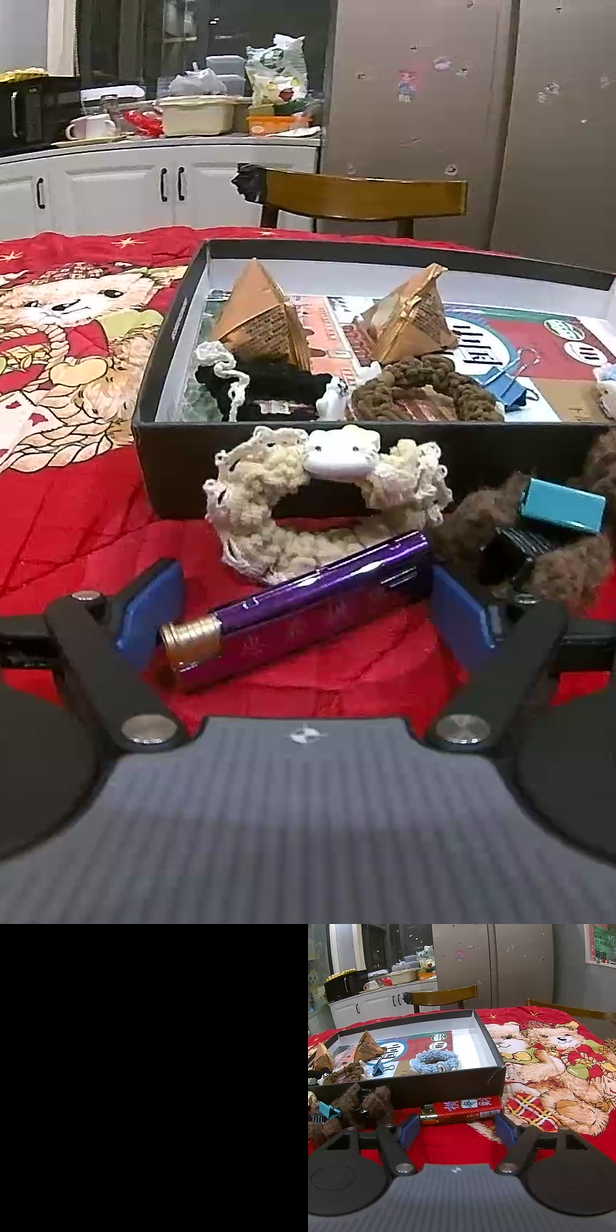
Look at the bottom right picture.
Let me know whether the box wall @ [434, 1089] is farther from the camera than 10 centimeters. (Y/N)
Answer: Y.
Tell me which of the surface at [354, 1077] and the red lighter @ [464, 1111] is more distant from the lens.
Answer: The surface at [354, 1077] lies farther out.
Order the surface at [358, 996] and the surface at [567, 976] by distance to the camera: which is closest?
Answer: The surface at [567, 976] is in front.
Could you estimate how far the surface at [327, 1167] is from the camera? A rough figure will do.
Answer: The depth is 5 centimeters.
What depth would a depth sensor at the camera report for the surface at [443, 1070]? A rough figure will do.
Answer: The surface at [443, 1070] sits about 20 centimeters away.
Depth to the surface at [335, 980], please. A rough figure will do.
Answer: 133 centimeters, roughly.
